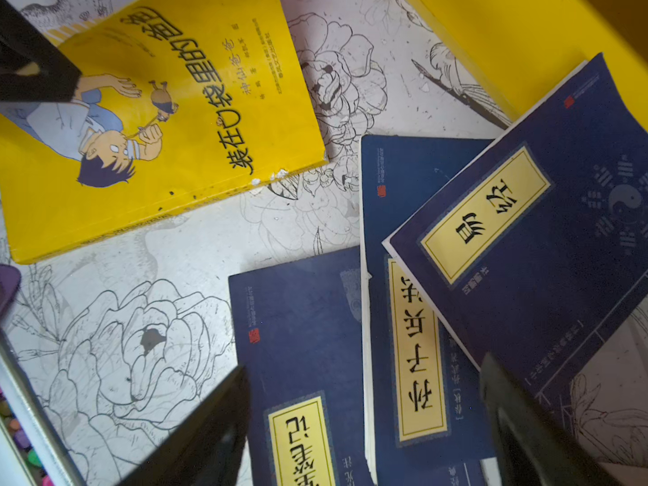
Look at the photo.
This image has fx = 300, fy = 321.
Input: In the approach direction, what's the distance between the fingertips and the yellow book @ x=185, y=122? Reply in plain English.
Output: The approach depth from the fingertips to the yellow book @ x=185, y=122 is about 147 millimetres.
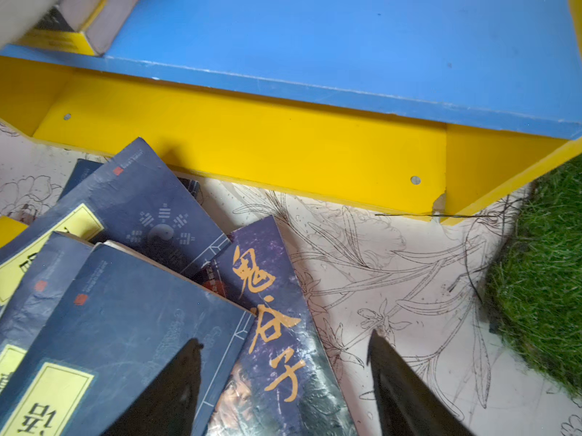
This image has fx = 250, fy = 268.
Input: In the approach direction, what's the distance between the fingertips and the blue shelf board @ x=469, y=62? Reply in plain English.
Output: The approach depth from the fingertips to the blue shelf board @ x=469, y=62 is about 95 millimetres.
